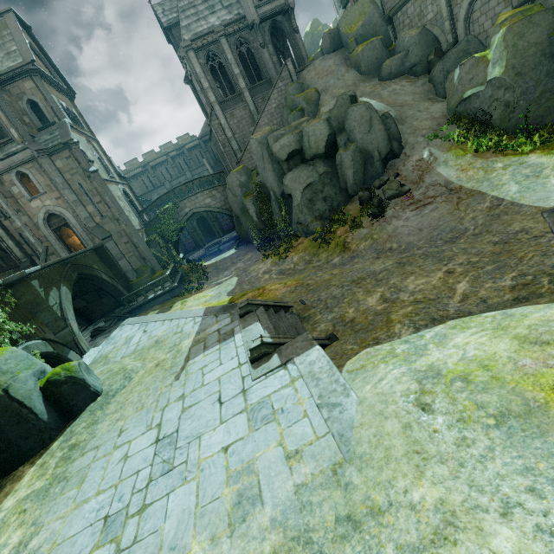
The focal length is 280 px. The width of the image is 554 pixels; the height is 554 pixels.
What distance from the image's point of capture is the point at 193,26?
2594cm

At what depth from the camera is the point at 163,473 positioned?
17.6 feet

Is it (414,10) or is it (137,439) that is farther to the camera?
(414,10)

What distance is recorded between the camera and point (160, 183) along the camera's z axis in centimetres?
4491

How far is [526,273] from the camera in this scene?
6.97 metres

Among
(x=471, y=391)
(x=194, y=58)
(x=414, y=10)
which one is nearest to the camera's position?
(x=471, y=391)

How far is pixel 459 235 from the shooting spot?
36.3ft

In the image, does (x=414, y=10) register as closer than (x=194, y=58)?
Yes

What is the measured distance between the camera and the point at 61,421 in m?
8.43

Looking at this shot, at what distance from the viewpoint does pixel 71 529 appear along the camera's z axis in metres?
5.16

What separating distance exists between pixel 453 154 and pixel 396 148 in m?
3.02

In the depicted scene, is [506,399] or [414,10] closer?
[506,399]

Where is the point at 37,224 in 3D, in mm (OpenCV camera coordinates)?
(-18375, -4021, 21266)

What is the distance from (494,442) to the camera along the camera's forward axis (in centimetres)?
323

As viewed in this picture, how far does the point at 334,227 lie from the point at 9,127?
23.6 m

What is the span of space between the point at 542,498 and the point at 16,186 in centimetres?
2928

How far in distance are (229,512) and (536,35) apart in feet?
66.8

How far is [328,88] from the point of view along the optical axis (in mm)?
22797

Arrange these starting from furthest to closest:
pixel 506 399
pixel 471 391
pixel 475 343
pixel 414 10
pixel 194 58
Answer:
1. pixel 194 58
2. pixel 414 10
3. pixel 475 343
4. pixel 471 391
5. pixel 506 399

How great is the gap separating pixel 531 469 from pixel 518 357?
6.02 feet

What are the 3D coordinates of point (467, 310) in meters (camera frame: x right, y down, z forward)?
(4.73, 0.83, 6.89)

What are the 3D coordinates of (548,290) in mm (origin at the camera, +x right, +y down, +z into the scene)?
(5851, 289, 5973)

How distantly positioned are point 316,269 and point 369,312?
673 cm
